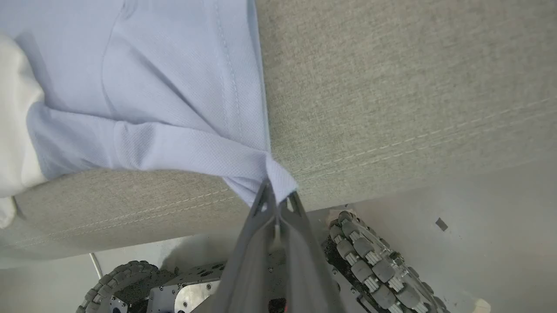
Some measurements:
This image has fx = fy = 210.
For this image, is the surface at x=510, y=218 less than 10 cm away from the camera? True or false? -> false
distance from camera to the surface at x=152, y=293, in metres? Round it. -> 0.37 m
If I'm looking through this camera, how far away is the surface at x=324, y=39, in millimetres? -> 109 mm
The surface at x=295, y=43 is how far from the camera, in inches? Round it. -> 5 in
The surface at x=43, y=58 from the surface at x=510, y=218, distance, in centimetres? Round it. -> 59 cm
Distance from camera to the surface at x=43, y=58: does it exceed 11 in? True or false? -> false
